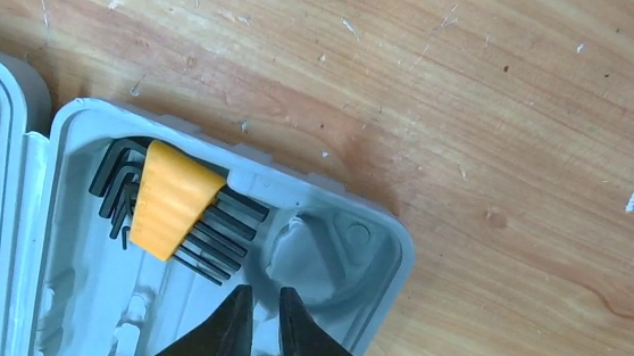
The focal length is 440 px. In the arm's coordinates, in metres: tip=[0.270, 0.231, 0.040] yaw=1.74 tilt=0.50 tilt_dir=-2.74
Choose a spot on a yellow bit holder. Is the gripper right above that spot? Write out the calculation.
Yellow bit holder: pixel (177, 187)
Where the gripper would land: (270, 282)
Gap right in the image ~ -0.029 m
Gap up in the image ~ 0.035 m
Image right, in the arm's axes = (cos(yaw), sin(yaw)) = (cos(1.74), sin(1.74)) = (-0.168, 0.986)
Image up, in the arm's axes = (-sin(yaw), cos(yaw)) = (-0.986, -0.168)
Move = gap right * image right + gap up * image up = -0.029 * (-0.168, 0.986) + 0.035 * (-0.986, -0.168) = (-0.030, -0.034) m
Goal = tip + move = (0.270, 0.231) + (-0.030, -0.034) = (0.240, 0.197) m
Distance to move = sqrt((-0.030)**2 + (-0.034)**2) = 0.045 m
Lined up (within 0.02 m)? 0.045 >= 0.02, so no
